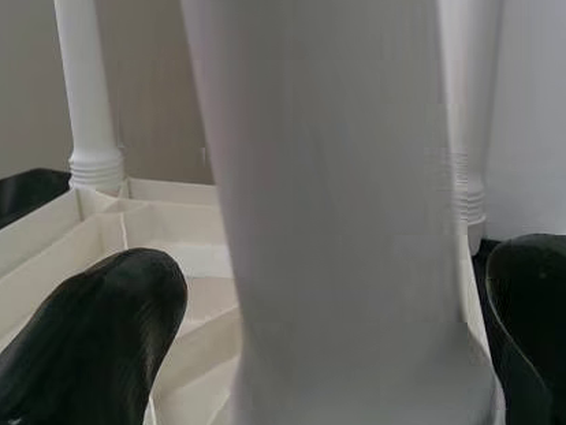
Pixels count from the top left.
(1) How distant is the spot at (x=360, y=334) from the spot at (x=66, y=396)? (Unit: inches) Just the number.
Solution: 1.5
(2) How distant is the spot at (x=537, y=185) from the spot at (x=481, y=126)? (Unit: inches) Just the number.
Solution: 2.6
(3) How distant is the spot at (x=167, y=298) from the spot at (x=66, y=220)? (Unit: inches) Just the number.
Solution: 15.6
(4) So how far away from us is the spot at (x=66, y=220) in this picture? (Unit: inches) Just the number.
Solution: 17.6
(5) distance from camera to the spot at (x=66, y=396)? (Unit: inches) Just the number.
Solution: 2.5
(6) Need depth of the spot at (x=537, y=185) from the camera. (Unit: inches) Just the number.
Solution: 17.2
(7) What's the z-distance of the spot at (x=486, y=118) from the camera? (Unit: inches) Just the number.
Solution: 16.8
(8) What is the distance between the camera and the spot at (x=167, y=298)? (Unit: inches) Just the number.
Solution: 3.3
